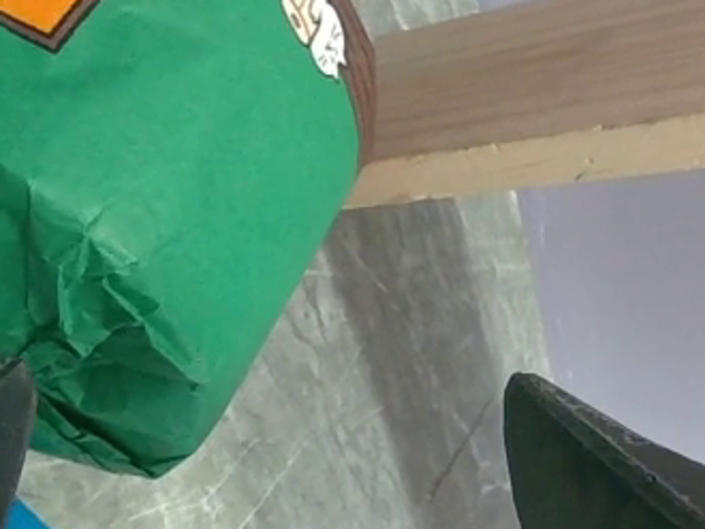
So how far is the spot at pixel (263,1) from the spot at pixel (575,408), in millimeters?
101 mm

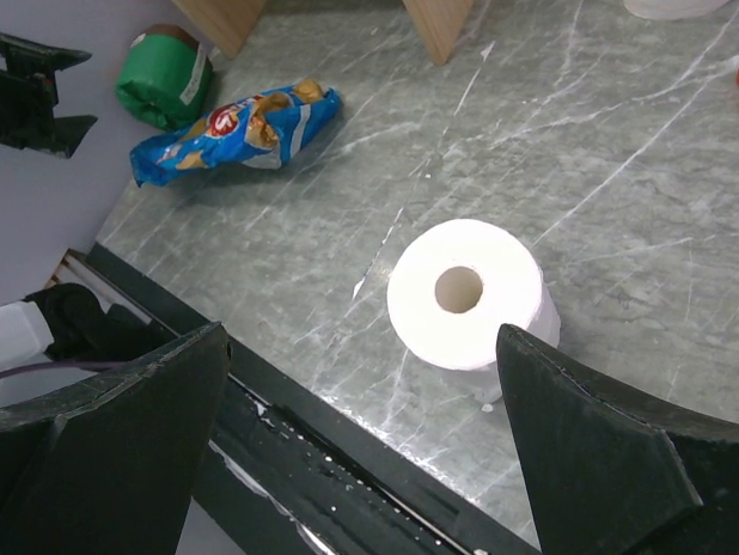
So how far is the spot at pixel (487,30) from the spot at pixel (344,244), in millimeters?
295 mm

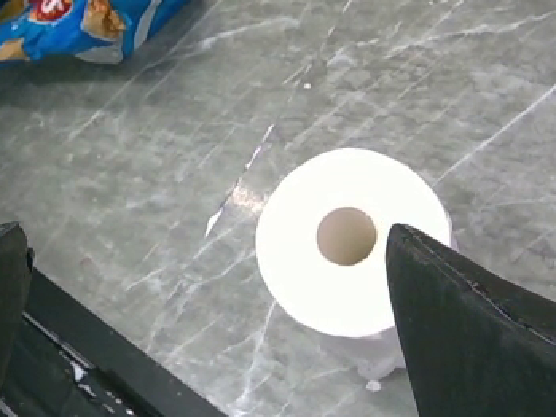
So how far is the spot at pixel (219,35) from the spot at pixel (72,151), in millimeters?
182 mm

